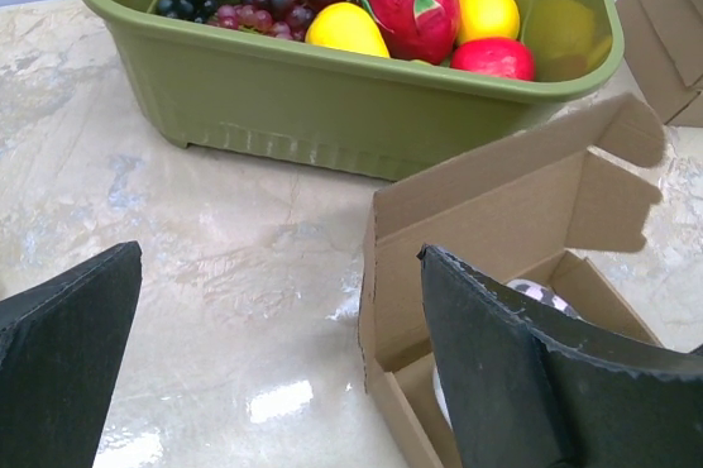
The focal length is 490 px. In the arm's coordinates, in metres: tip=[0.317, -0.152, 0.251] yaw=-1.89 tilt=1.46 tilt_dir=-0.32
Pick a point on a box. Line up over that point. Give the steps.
Box: at (530, 196)
Where the gripper would land: (270, 406)
Gap right in the image ≈ 0.157 m
Gap up in the image ≈ 0.100 m
Image right, in the arm's axes = (cos(yaw), sin(yaw)) = (cos(-1.89), sin(-1.89)) = (-0.314, -0.949)
Image up, in the arm's axes = (-sin(yaw), cos(yaw)) = (0.949, -0.314)
Move = gap right × image right + gap up × image up = 0.157 × (-0.314, -0.949) + 0.100 × (0.949, -0.314) = (0.046, -0.180) m
Target = tip + move = (0.317, -0.152) + (0.046, -0.180) = (0.363, -0.332) m
Distance to move = √(0.046² + (-0.180)²) = 0.186 m
Lined up before the move (within 0.02 m)? 0.186 ≥ 0.02, so no
